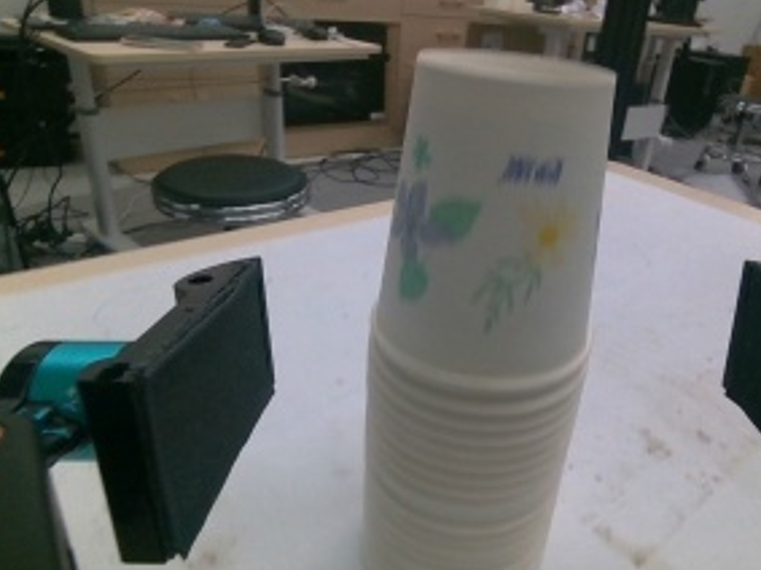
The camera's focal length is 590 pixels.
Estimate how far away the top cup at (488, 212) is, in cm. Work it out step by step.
Physical size ≈ 5.4 cm
Endpoints: (396, 203), (597, 224)
Size in pixels = √((597 - 396)² + (224 - 203)²) = 202 px
Distance from the camera = focal length · physical size / size in pixels = 590 · 5.4 / 202 = 15.8 cm
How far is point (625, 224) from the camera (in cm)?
58.8
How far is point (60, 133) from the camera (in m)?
2.303
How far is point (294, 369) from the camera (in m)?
0.335
